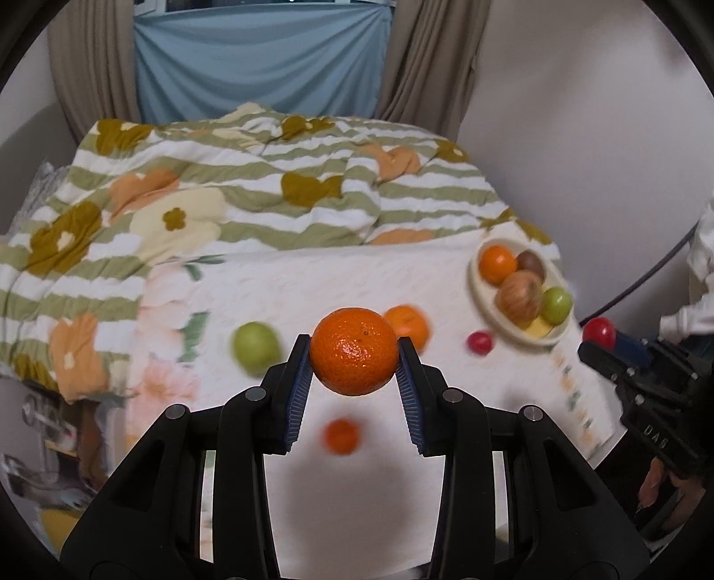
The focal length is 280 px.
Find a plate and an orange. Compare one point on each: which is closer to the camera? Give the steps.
Plate: at (484, 300), depth ≈ 33.1 cm
Orange: at (353, 343), depth ≈ 9.7 cm
Depths: 9.7 < 33.1
Closer: orange
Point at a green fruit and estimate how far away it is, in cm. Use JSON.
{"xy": [256, 345], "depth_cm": 23.7}
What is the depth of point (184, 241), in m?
0.579
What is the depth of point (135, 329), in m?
0.254
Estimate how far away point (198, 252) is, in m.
0.573
